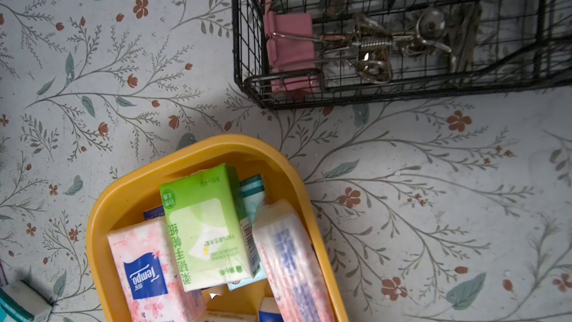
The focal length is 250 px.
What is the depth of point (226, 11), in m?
0.220
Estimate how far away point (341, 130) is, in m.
0.207
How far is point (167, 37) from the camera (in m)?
0.234
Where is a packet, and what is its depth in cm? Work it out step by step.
Position in the image: (202, 230)
Edges: (195, 173), (223, 283)
Size in pixels = sqrt((223 - 195)**2 + (283 - 173)**2) = 114 px
Physical size ~ 7.3 cm
Depth = focal length * physical size / size in pixels = 250 * 7.3 / 114 = 16.0 cm
